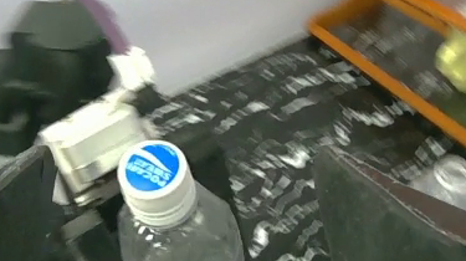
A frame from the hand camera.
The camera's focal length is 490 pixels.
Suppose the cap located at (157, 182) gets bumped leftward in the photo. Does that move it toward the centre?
no
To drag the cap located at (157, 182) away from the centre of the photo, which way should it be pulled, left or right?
left
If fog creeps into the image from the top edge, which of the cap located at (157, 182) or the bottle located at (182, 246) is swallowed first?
the cap
